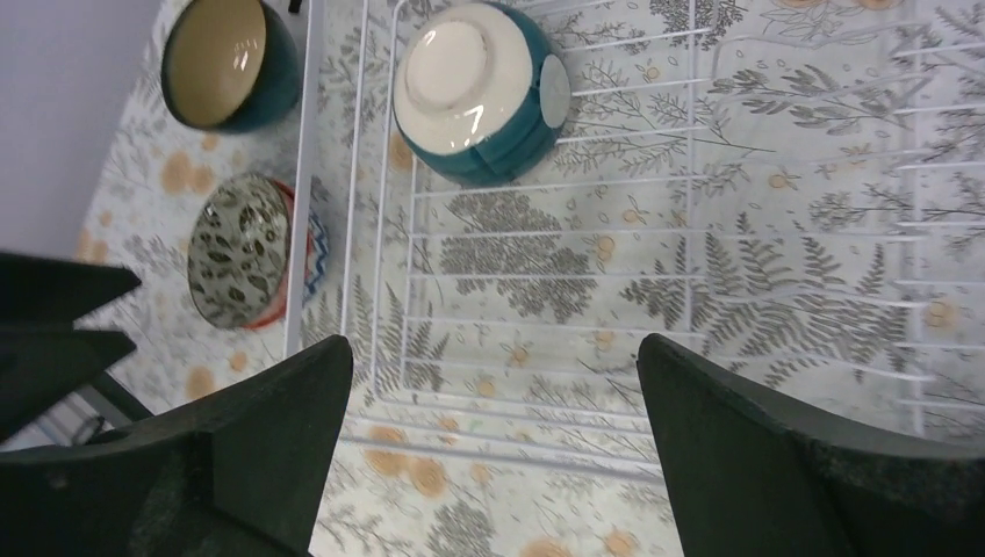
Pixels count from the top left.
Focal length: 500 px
Prompt: The gripper needs to line up with the teal bowl at [230, 60]; what side-to-side move does that take? Roughly is fine. Answer in a sentence.
Response: The horizontal offset in the image from the tool tip to the teal bowl at [230, 60] is 23cm left.

Prompt: What distance along the pointing axis separates the jaws from the teal bowl at [230, 60]? Roughly is fine. Answer in a sentence.
Response: Along where the gripper points, the separation between its tips and the teal bowl at [230, 60] is 34cm.

Prompt: Compute the distance along the gripper's forward axis from the finger tips to the dish rack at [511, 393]. Roughly is fine. Answer in a sentence.
Response: The dish rack lies ahead of the gripper tips, along the gripper axis, by 9cm.

Prompt: Is the dish rack leftward or rightward of the gripper? Answer in a sentence.
Response: Relative to the gripper, the dish rack is on the right.

